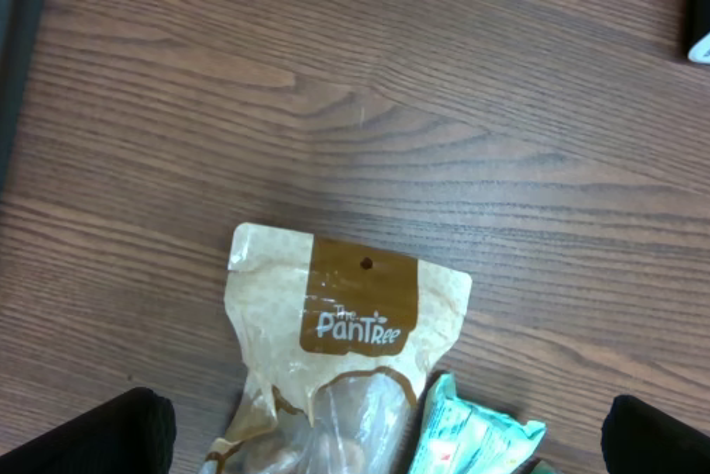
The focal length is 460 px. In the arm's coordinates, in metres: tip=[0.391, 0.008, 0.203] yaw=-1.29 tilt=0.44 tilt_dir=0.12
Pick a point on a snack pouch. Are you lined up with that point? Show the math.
Snack pouch: at (346, 310)
Where the gripper would land: (361, 310)
Offset right in the picture ~ -0.008 m
Offset up in the picture ~ 0.000 m
Picture right, in the arm's axes = (cos(yaw), sin(yaw)) = (cos(-1.29), sin(-1.29)) = (0.277, -0.961)
Picture up, in the arm's axes = (-sin(yaw), cos(yaw)) = (0.961, 0.277)
Move = offset right * picture right + offset up * picture up = -0.008 * (0.277, -0.961) + 0.000 * (0.961, 0.277) = (-0.002, 0.008) m
Target = tip + move = (0.391, 0.008) + (-0.002, 0.008) = (0.389, 0.016) m
Length of the move = sqrt((-0.002)**2 + 0.008**2) = 0.008 m
Lined up (within 0.02 m)? 0.008 < 0.02, so yes
